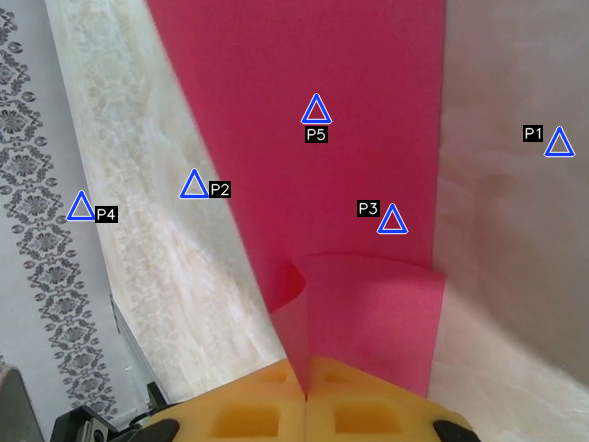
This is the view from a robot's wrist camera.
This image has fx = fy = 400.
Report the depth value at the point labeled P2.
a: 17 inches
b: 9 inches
b
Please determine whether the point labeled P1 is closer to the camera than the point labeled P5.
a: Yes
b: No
a
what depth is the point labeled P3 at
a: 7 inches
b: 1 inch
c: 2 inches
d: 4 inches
d
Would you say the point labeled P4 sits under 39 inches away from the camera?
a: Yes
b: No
a
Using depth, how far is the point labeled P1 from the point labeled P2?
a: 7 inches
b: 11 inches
a
